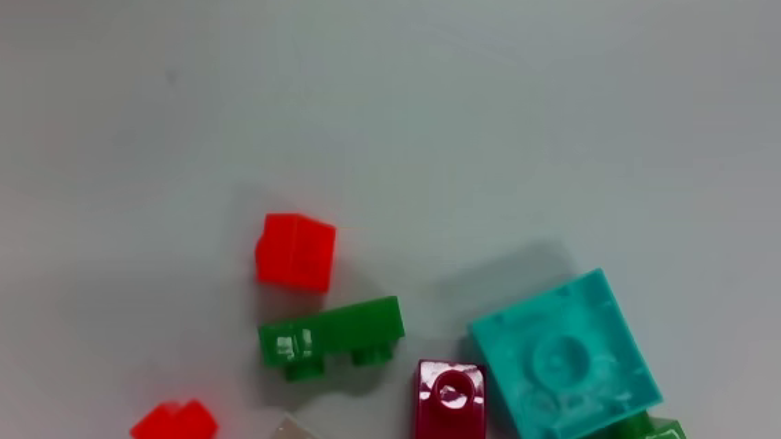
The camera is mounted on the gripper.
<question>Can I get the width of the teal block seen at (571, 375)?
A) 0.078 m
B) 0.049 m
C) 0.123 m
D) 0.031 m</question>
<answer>D</answer>
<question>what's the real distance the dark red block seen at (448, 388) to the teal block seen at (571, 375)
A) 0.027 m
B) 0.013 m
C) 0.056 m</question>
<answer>A</answer>
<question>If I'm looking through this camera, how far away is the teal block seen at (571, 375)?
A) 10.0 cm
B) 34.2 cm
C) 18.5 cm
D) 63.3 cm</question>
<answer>C</answer>
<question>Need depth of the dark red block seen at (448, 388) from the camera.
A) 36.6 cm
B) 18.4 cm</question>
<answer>B</answer>
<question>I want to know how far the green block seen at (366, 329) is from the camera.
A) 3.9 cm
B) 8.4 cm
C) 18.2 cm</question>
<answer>C</answer>
